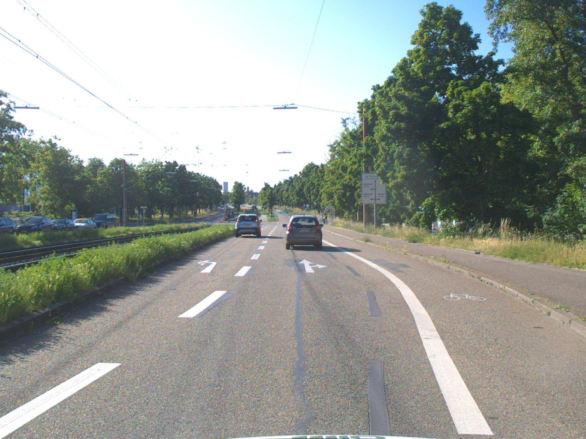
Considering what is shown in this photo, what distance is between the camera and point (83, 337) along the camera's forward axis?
7608 millimetres

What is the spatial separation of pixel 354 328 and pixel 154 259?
384 inches

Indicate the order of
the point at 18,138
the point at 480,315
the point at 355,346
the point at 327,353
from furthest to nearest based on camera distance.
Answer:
1. the point at 18,138
2. the point at 480,315
3. the point at 355,346
4. the point at 327,353

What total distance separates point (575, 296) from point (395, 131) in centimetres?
1990

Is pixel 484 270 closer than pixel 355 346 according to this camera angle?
No

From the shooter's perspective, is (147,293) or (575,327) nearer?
(575,327)

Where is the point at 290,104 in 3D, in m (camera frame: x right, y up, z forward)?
(-0.12, 7.27, 39.15)

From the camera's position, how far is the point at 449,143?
3055 centimetres

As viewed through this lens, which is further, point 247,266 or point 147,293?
point 247,266

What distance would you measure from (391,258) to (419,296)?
30.7 ft

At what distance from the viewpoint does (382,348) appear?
695 centimetres

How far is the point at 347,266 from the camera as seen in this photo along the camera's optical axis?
17409mm

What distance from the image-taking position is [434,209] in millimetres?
35251

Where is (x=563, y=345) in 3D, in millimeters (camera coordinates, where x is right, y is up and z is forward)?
(3312, -1472, 7156)

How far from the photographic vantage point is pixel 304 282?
1331cm

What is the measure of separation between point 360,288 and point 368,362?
6.06m

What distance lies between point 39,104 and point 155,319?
3425cm

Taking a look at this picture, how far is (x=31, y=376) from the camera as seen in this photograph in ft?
19.3

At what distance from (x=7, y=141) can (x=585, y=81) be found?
47771mm

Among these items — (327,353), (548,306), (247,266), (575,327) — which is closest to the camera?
(327,353)

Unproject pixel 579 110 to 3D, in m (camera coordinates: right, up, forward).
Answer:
(17.74, 6.44, 36.08)

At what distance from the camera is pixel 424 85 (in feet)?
103

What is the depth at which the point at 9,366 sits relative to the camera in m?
6.29
